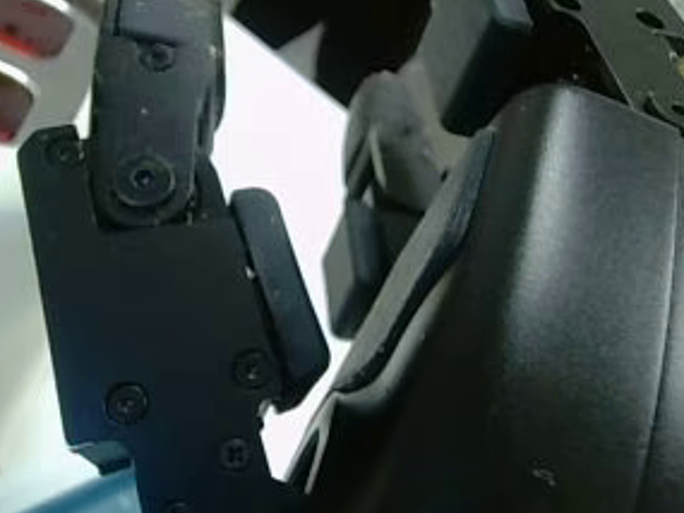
Comparing how far the spot at pixel 176,439 and the spot at pixel 42,447 are from the camera, the nearer is the spot at pixel 176,439.
The depth at the spot at pixel 610,118 is 0.078 m.
The straight-line distance between the spot at pixel 574,231 and the spot at pixel 610,118 is 0.016 m.
